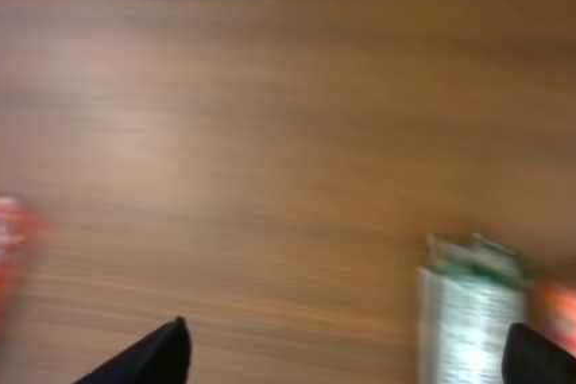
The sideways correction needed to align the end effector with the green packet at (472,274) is 0.058 m to the right.
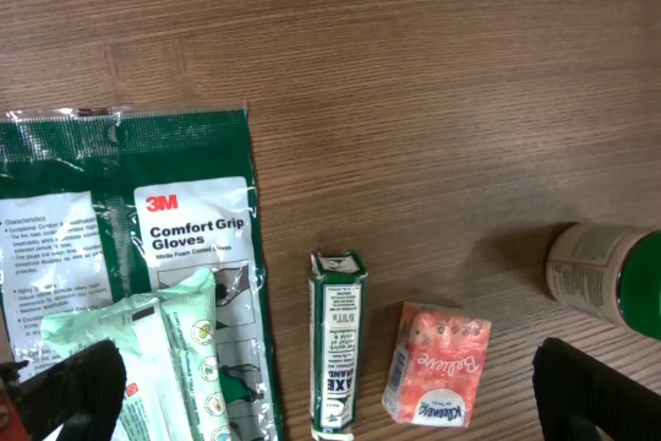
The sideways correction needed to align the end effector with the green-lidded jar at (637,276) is 0.175 m to the right.
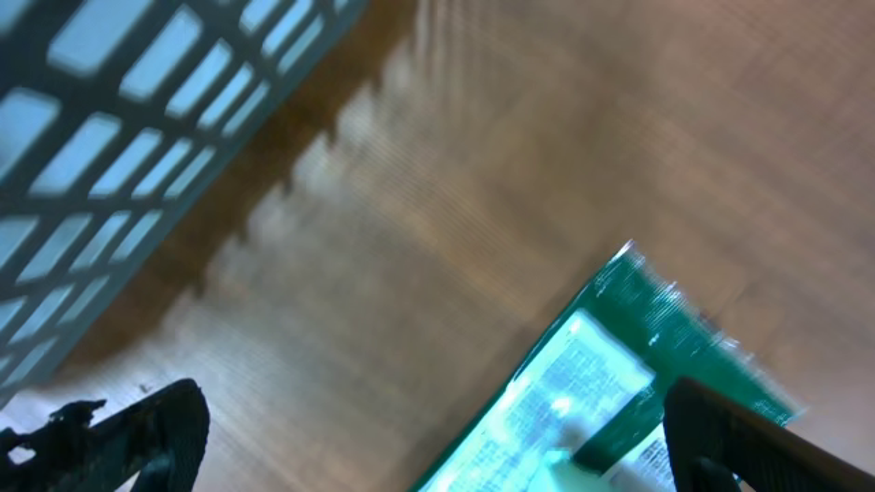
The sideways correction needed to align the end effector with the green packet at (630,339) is 0.102 m to the right.
